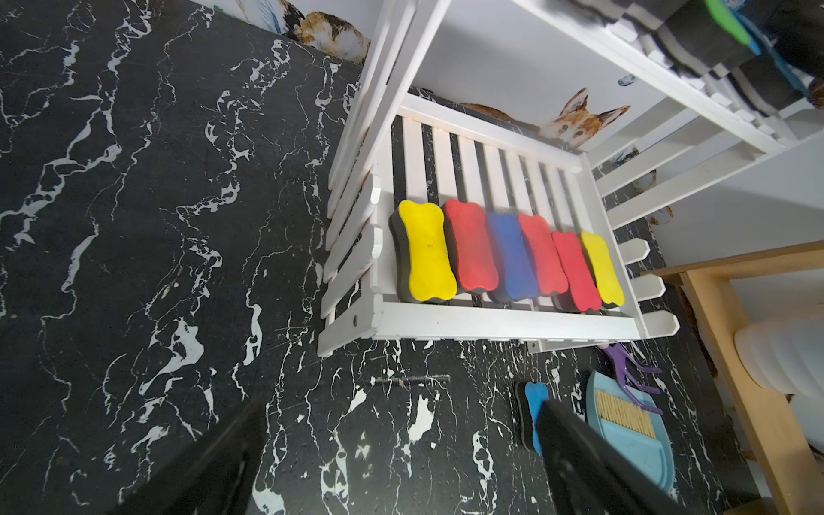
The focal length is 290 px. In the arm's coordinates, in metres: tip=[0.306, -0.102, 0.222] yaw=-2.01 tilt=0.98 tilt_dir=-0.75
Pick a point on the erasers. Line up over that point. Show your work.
Erasers: at (512, 255)
Where the gripper would land: (307, 404)
Error right in the image ≈ 0.122 m
Error up in the image ≈ 0.100 m
Image right, in the arm's axes = (cos(yaw), sin(yaw)) = (cos(-2.01), sin(-2.01)) = (-0.425, -0.905)
Image up, in the arm's axes = (-sin(yaw), cos(yaw)) = (0.905, -0.425)
Move = error right × image right + error up × image up = 0.122 × (-0.425, -0.905) + 0.100 × (0.905, -0.425) = (0.039, -0.153) m
New position = tip + move = (0.306, -0.102) + (0.039, -0.153) = (0.345, -0.255) m
Distance to move = √(0.039² + (-0.153)²) = 0.158 m
Already lined up (within 0.02 m)? 0.158 ≥ 0.02, so no
